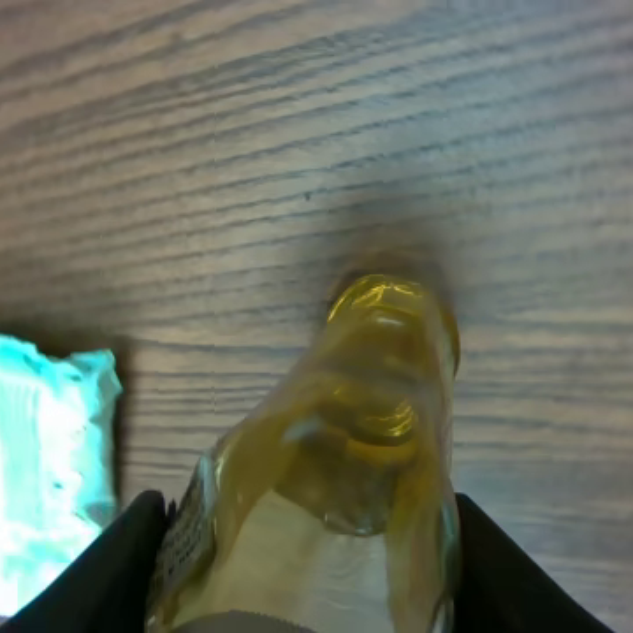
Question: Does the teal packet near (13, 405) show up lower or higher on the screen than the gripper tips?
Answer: In the photo, the teal packet near (13, 405) appears higher than the gripper tips.

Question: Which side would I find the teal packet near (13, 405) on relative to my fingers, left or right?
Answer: I'd say left.

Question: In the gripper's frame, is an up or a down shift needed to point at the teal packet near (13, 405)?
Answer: Go down.

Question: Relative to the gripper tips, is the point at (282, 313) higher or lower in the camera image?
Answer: In the camera image, the point at (282, 313) appears higher than the gripper tips.

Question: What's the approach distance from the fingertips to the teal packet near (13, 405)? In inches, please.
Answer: Estimated 3.3 in.

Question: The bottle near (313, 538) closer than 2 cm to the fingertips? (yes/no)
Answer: No.

